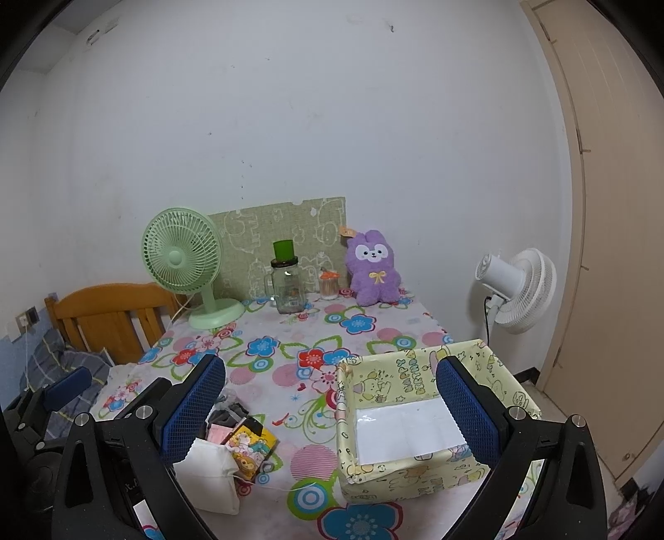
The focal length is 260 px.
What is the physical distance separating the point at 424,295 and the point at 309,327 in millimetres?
453

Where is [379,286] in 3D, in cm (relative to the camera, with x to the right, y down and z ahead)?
(13.0, 0.4, 65.5)

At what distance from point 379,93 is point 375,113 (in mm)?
77

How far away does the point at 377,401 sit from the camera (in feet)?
1.031

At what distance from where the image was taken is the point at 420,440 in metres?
0.261

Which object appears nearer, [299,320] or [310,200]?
[299,320]

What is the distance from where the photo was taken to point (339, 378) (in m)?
0.268

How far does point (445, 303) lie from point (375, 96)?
73.7 centimetres

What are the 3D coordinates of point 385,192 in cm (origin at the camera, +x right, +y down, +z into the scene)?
(16.8, -27.7, 72.3)

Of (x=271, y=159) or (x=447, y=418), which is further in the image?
(x=271, y=159)

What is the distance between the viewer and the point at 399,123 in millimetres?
651

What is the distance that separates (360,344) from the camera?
502mm

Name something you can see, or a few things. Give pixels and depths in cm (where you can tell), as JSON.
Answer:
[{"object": "door", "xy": [602, 208]}, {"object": "white floor fan", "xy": [519, 291], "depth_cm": 63.3}]

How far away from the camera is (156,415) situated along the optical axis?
0.061 meters

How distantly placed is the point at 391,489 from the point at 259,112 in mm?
865

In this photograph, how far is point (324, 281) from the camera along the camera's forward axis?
704 millimetres

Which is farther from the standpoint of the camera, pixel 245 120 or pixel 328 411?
pixel 245 120

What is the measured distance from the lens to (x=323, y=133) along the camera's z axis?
0.652 meters
